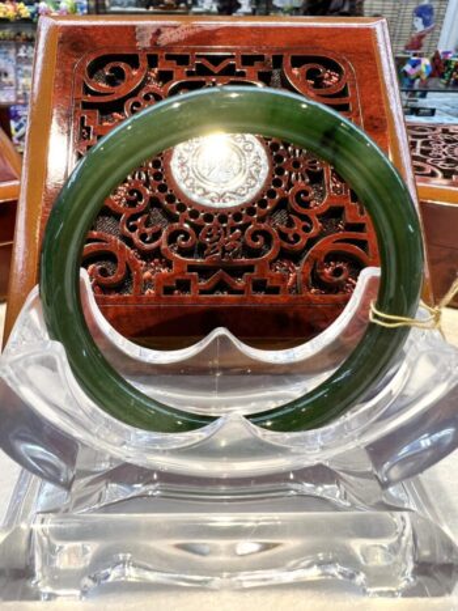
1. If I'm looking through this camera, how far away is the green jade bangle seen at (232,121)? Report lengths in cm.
The green jade bangle seen at (232,121) sits about 18.4 cm away.
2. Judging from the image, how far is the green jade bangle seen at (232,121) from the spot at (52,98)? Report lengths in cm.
Close to 8.2 cm.
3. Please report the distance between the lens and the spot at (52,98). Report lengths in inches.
9.8 in, roughly.
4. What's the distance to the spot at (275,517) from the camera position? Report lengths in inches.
7.5 in.
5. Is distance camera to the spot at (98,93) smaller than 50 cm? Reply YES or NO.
YES
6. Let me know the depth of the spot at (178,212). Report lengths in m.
That's 0.246 m.
